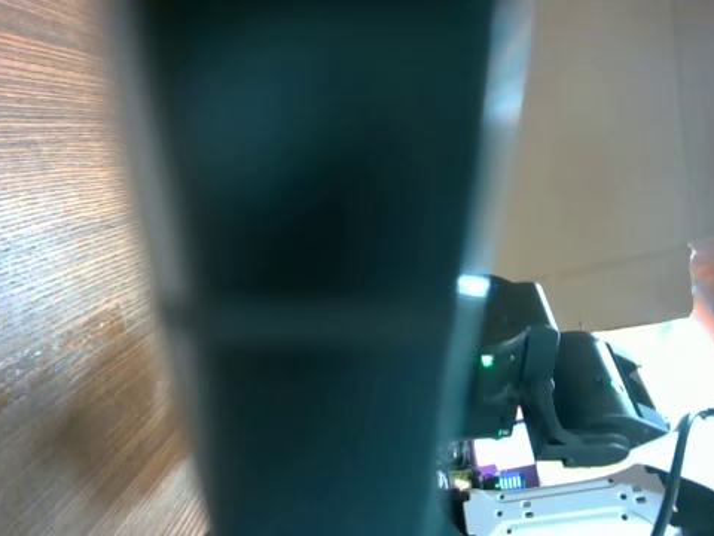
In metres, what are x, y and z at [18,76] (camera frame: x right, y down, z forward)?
(-0.163, -0.092, 0.225)

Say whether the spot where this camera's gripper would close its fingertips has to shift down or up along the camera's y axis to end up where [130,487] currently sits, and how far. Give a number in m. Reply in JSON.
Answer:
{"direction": "down", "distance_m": 0.083}

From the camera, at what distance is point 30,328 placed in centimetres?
20.7

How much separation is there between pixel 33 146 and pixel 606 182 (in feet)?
3.109

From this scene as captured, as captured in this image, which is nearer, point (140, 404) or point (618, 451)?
point (140, 404)

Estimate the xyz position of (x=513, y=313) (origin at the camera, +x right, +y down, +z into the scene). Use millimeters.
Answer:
(89, 26, 278)

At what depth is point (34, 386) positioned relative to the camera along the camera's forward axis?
0.671 ft

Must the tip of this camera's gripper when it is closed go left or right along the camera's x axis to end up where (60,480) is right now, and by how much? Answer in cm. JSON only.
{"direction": "left", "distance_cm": 12.8}

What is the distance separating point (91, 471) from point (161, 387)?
6.9cm

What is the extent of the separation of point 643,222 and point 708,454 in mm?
683

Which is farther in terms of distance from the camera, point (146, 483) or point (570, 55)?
point (570, 55)

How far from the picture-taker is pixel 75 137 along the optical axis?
25.6cm

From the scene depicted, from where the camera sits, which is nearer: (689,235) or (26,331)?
(26,331)

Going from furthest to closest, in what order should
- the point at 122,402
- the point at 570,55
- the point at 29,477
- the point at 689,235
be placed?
1. the point at 689,235
2. the point at 570,55
3. the point at 122,402
4. the point at 29,477

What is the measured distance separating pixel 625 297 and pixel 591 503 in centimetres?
61.3

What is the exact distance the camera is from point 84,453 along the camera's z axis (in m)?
0.225

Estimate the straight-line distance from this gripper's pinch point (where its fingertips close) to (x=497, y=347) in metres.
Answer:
0.191

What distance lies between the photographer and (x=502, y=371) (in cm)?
28.3

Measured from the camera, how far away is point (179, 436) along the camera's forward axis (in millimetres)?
302

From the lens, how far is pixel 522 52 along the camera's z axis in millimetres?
877

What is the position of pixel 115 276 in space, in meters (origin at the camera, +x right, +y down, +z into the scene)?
(-0.137, 0.005, 0.269)

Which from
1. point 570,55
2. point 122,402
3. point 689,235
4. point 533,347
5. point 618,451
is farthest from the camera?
point 689,235

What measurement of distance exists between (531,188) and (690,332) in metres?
1.668

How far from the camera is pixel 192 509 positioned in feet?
0.988

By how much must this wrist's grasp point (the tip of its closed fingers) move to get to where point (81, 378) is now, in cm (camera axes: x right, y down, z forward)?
(-13.1, 2.0, 13.5)

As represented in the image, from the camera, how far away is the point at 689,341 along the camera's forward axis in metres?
2.116

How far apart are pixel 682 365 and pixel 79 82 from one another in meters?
2.500
